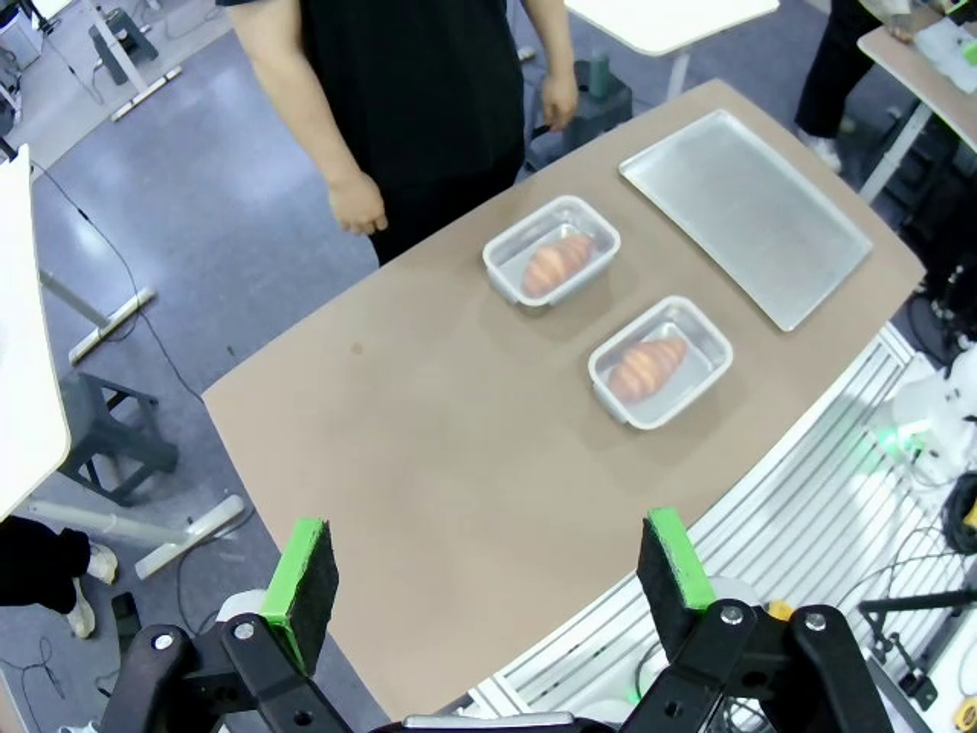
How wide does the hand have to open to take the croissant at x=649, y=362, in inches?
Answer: 2.7 inches
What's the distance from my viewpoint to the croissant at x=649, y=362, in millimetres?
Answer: 750 millimetres
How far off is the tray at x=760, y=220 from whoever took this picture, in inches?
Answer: 34.3 inches
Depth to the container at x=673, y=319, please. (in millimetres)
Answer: 787 millimetres
